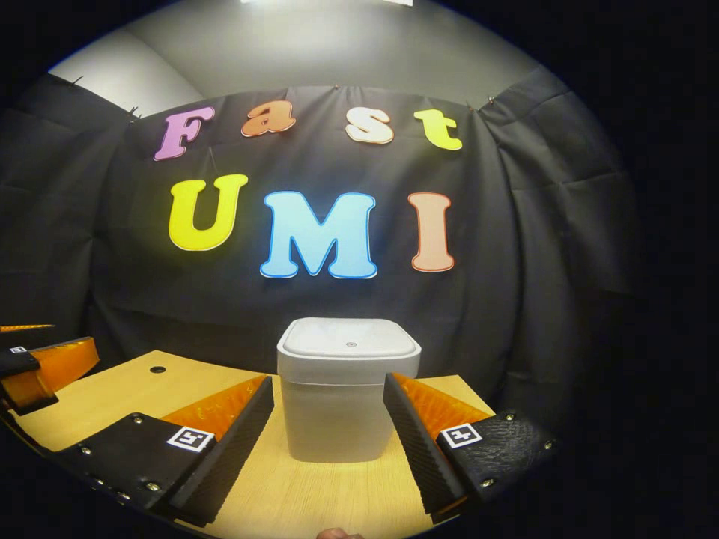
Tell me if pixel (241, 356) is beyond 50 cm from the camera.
Yes

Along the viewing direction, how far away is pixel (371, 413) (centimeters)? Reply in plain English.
Relative to the camera, pixel (371, 413) sits at a depth of 27.0 cm.

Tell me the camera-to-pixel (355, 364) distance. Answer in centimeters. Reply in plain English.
Pixel (355, 364) sits 26.1 cm from the camera.

